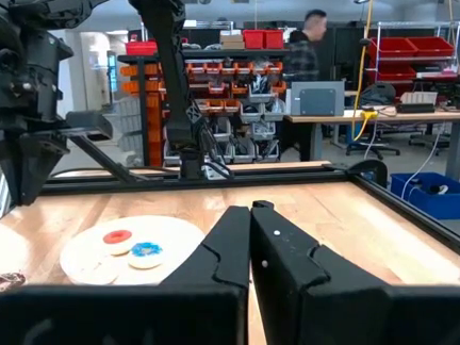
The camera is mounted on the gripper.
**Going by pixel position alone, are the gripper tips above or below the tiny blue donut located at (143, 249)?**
above

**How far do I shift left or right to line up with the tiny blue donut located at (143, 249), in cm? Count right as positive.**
-10.9

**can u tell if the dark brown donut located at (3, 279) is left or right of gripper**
left

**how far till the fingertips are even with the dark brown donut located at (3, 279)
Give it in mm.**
246

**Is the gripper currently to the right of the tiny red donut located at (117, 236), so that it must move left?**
yes

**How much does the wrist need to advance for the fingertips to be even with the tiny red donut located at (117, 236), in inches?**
13.2

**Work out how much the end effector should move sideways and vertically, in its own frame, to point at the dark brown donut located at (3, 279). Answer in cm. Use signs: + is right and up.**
(-27.2, -23.8)

